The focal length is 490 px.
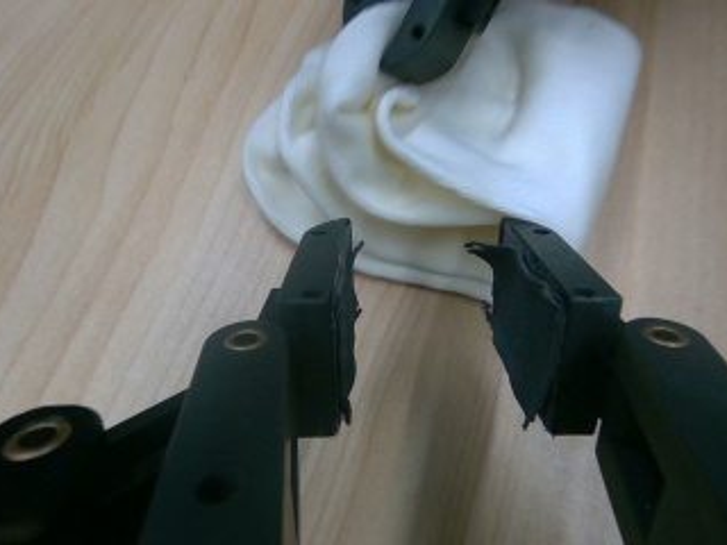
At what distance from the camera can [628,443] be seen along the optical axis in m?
0.068

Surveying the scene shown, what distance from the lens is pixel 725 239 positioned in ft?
0.423

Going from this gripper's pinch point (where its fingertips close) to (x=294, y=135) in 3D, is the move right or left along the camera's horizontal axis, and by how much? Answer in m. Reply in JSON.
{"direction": "left", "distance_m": 0.028}

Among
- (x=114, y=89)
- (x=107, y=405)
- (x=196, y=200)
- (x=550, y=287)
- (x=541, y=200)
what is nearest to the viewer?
(x=550, y=287)

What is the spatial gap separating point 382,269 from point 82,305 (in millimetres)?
81

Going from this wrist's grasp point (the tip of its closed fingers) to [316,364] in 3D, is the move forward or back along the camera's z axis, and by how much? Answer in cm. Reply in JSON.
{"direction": "back", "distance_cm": 3.1}

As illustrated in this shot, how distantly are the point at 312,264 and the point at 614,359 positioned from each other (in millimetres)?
49

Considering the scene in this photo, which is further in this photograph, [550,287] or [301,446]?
[301,446]

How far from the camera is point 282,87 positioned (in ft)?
0.557

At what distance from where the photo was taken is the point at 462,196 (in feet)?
0.332

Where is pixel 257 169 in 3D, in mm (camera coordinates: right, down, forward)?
(-30, -29, 143)

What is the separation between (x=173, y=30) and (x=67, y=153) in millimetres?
64

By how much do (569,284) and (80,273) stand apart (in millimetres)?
129

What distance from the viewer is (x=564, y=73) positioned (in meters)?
0.108

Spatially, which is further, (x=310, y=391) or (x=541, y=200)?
(x=541, y=200)

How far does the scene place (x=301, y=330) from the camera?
0.075 metres

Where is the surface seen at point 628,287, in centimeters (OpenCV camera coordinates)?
(6.9, 0.4, 12.5)

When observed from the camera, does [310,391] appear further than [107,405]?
No

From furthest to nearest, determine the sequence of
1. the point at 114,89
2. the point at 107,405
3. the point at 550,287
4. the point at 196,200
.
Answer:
the point at 114,89 → the point at 196,200 → the point at 107,405 → the point at 550,287

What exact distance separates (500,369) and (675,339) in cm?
5.4

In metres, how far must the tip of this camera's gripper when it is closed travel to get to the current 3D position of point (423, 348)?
0.028

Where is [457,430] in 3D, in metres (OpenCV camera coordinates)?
(0.022, 0.036, 0.112)

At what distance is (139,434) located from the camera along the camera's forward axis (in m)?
0.064

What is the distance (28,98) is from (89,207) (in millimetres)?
59

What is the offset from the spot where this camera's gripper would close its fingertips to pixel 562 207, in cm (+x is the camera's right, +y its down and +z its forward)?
(3.0, -0.9, -0.8)

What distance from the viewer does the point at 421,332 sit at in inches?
4.88

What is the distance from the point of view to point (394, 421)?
11.5 cm
